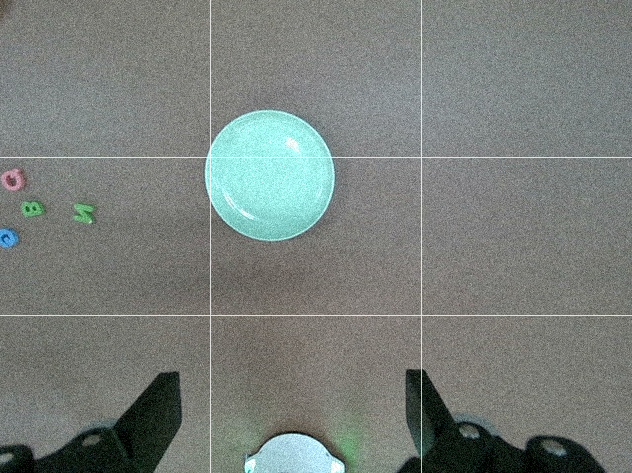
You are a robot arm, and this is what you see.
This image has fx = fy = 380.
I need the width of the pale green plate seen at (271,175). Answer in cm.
approximately 19.8 cm
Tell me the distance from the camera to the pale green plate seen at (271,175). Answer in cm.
approximately 60.1 cm
